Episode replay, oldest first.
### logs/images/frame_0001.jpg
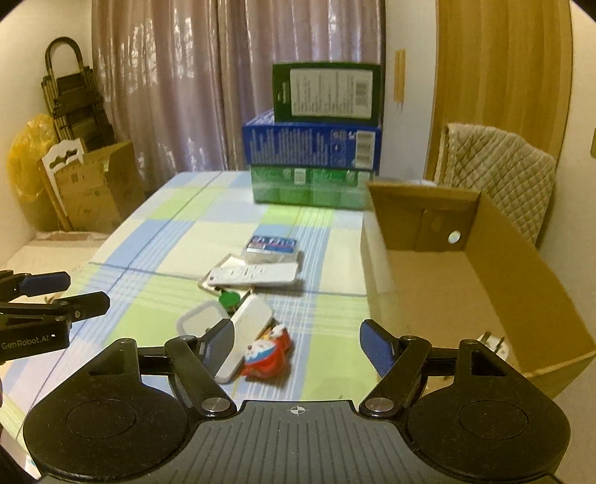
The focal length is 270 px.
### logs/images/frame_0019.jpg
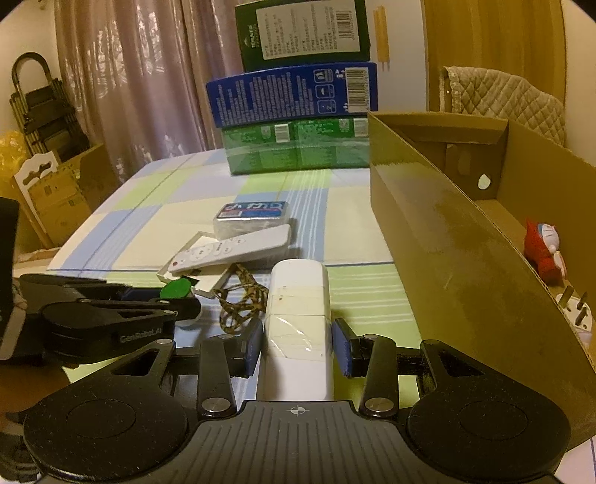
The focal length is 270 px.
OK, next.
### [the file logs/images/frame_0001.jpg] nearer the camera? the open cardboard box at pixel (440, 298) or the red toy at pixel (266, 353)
the red toy

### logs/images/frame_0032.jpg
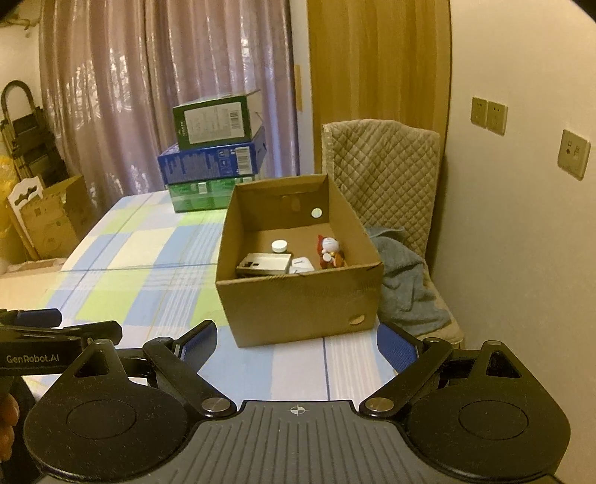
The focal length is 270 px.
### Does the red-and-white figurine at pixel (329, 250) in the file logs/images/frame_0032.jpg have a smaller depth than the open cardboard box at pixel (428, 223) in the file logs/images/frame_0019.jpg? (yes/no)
no

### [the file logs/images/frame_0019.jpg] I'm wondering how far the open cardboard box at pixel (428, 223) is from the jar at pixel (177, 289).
0.20 m

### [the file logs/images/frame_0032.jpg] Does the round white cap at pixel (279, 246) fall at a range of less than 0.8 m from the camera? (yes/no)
yes

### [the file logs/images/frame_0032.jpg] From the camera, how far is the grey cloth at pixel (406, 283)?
0.84 m

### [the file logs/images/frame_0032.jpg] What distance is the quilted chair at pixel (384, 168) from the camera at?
0.86 m

